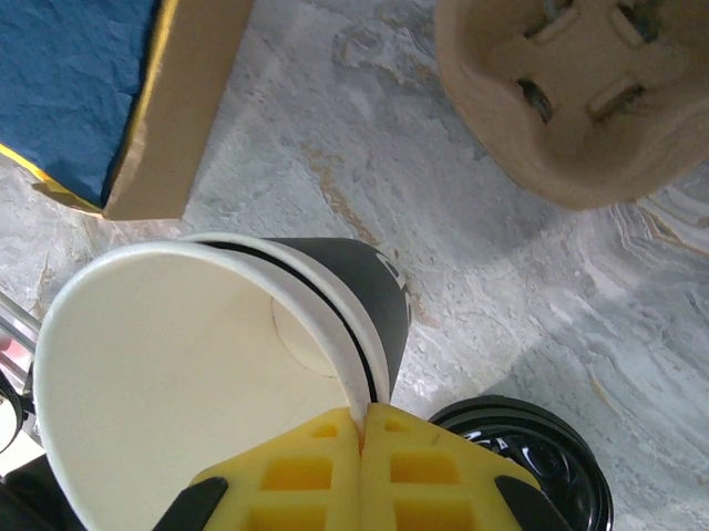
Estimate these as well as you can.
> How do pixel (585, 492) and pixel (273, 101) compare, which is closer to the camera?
Pixel (585, 492).
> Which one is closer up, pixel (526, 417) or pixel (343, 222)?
Pixel (526, 417).
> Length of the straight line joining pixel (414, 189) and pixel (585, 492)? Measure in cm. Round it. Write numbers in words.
Sixteen centimetres.
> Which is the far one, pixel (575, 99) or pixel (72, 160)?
Pixel (72, 160).
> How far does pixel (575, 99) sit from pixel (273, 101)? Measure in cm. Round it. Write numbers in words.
Sixteen centimetres.
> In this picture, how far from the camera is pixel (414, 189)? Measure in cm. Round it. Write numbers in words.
Twenty-three centimetres.
